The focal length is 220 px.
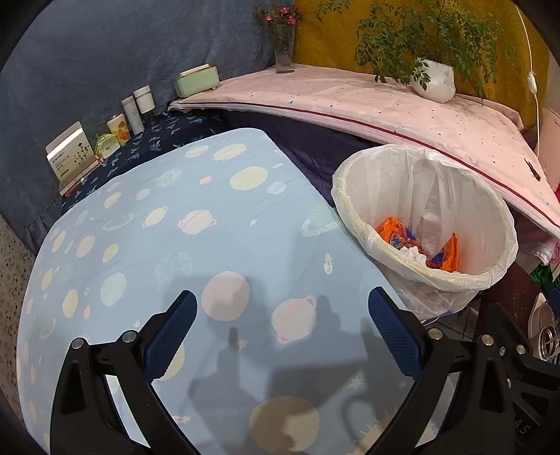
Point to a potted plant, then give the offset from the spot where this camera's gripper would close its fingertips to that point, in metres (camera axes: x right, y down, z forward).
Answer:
(433, 77), offset (0.460, -0.484, 0.271)

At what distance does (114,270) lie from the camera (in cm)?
21.1

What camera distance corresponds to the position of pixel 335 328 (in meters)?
0.148

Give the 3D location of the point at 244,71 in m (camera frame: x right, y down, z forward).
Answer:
(-0.204, -0.878, 0.977)

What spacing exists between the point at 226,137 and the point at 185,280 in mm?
333

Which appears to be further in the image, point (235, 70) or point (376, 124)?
point (235, 70)

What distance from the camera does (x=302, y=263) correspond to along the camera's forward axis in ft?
0.631

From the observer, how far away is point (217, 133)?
2.507 feet

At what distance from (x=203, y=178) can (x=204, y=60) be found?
93.9 cm

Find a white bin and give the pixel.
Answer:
[354, 207]

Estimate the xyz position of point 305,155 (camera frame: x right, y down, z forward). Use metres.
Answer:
(0.082, -0.240, 0.690)

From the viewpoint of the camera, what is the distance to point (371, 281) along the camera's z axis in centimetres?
16.9

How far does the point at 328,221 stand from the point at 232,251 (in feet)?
0.338

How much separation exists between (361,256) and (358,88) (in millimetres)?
573

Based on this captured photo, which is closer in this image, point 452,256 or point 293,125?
point 452,256

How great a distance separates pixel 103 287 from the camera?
0.638 ft

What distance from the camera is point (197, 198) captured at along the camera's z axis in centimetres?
28.0

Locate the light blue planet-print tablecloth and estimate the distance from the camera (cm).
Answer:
(157, 245), 23.1 cm

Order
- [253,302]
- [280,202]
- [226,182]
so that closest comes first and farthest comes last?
[253,302]
[280,202]
[226,182]

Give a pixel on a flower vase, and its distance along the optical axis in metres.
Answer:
(283, 46), 0.826 metres

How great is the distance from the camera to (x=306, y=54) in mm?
907
